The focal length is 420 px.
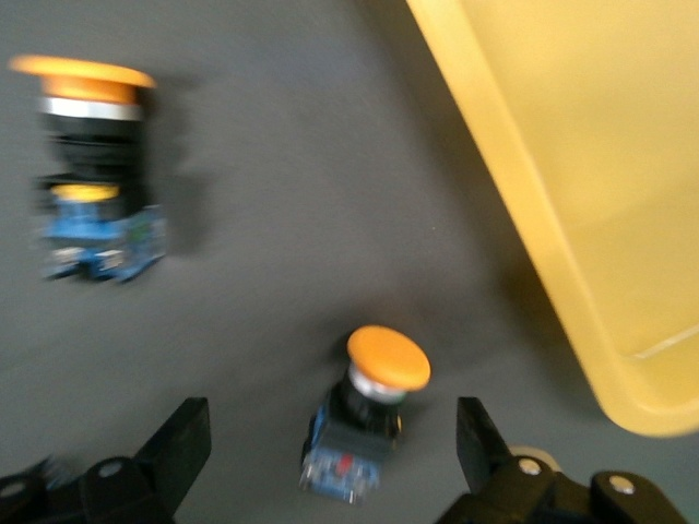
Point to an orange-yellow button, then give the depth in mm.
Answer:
(365, 420), 176 mm

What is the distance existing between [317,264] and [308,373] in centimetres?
5.7

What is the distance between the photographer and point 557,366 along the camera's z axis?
220 mm

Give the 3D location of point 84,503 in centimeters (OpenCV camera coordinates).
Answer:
(-6.0, 5.4, 9.3)

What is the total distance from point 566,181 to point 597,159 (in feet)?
0.055

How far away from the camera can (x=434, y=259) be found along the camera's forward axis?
19.9 centimetres

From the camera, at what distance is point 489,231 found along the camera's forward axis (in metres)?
0.197

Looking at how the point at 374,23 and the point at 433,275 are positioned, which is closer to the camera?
the point at 374,23

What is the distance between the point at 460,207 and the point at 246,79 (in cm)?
10.7

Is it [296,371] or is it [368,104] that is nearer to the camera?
[368,104]

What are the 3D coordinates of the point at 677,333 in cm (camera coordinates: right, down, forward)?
(16.7, 3.6, 21.5)

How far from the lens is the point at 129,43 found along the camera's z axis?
166 mm

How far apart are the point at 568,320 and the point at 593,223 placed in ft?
0.171

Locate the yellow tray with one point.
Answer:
[567,163]

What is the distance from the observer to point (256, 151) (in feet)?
0.593

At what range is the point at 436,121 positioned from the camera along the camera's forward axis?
18.1 cm

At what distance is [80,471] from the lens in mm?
219

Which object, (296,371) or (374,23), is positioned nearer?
(374,23)

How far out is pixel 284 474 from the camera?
228 millimetres
